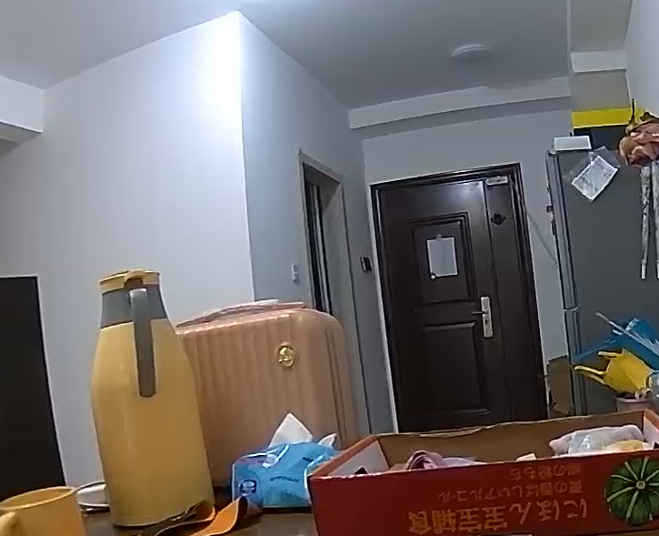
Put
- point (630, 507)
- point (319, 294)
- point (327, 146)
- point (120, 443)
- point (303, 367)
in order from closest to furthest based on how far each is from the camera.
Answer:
1. point (630, 507)
2. point (120, 443)
3. point (303, 367)
4. point (319, 294)
5. point (327, 146)

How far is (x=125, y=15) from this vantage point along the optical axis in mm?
3267

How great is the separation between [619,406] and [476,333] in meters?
2.19

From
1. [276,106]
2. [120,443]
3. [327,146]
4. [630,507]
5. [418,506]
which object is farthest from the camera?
[327,146]

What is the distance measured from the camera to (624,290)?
122.61 inches

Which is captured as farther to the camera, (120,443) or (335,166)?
(335,166)

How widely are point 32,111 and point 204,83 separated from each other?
1.17 metres

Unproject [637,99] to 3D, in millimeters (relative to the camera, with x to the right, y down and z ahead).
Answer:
(1619, -1004, 3397)

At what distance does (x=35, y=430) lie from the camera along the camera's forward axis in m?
0.75

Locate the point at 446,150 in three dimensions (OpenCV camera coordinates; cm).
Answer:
(87.9, -93.5, 522.7)

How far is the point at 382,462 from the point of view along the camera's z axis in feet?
2.48

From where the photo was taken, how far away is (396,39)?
4.01 m

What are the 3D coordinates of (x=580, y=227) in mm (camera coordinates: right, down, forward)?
(1224, -235, 3213)

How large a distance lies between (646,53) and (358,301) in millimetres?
2683

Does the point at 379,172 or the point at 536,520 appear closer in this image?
the point at 536,520

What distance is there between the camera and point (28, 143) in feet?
12.53

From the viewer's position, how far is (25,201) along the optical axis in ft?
12.39

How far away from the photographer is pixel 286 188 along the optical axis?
3.85 m

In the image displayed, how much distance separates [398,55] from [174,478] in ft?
12.76

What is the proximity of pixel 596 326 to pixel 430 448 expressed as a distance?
8.763ft

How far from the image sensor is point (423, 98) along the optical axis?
16.621 feet

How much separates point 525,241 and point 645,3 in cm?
251.4

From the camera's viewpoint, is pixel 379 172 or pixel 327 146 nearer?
pixel 327 146
